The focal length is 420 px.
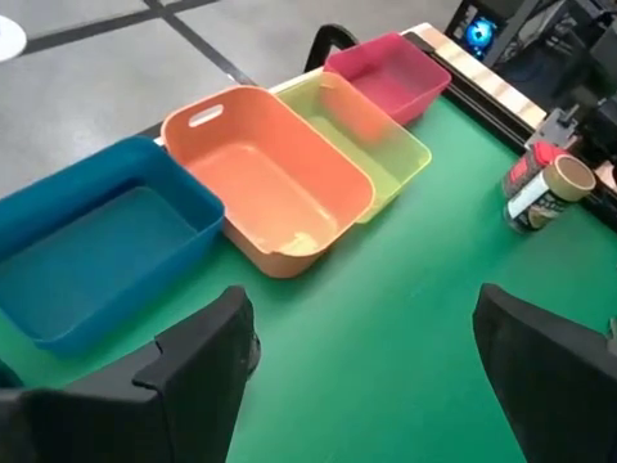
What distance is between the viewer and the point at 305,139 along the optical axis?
1.563 ft

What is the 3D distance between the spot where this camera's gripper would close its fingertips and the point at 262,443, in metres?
0.298

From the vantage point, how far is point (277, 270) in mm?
421

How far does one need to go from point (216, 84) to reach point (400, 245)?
1.576 metres

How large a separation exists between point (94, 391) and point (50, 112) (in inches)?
70.73

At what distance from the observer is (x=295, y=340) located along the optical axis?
0.414 metres

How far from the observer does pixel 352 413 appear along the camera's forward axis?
38.7 centimetres

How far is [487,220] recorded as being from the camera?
58.5 cm

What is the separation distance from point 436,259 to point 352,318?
0.491 ft

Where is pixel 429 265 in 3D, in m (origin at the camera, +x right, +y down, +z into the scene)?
(0.151, 0.042, 0.511)

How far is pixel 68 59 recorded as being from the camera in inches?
67.07

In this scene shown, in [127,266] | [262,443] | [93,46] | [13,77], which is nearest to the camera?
[262,443]

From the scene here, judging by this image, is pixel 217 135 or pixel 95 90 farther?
pixel 95 90

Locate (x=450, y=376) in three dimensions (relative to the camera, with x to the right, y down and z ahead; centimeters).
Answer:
(15.1, 15.3, 43.4)

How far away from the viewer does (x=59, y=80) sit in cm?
163.2

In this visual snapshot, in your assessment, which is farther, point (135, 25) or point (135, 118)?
point (135, 25)

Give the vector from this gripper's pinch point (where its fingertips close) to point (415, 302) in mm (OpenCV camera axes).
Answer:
(110, 62, 365)

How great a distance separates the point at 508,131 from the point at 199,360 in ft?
2.478

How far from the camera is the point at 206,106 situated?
0.455 m

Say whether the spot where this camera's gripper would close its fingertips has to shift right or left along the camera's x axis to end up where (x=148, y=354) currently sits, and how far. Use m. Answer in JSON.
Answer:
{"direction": "left", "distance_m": 0.041}

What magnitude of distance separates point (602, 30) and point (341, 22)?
228.8 cm

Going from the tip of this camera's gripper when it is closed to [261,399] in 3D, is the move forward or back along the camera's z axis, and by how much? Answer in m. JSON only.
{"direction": "forward", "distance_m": 0.265}

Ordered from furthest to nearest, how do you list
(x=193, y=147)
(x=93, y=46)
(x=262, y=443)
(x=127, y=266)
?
1. (x=93, y=46)
2. (x=193, y=147)
3. (x=127, y=266)
4. (x=262, y=443)

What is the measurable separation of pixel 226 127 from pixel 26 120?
4.480 feet

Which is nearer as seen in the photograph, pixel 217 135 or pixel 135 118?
pixel 217 135

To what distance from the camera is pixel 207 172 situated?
1.611ft

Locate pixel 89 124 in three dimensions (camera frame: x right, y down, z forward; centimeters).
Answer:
(-80.4, -39.5, 155.6)
